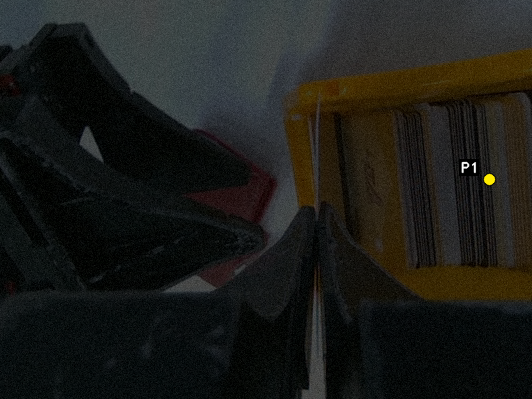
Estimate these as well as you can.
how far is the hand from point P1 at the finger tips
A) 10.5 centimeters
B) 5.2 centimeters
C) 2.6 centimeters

A

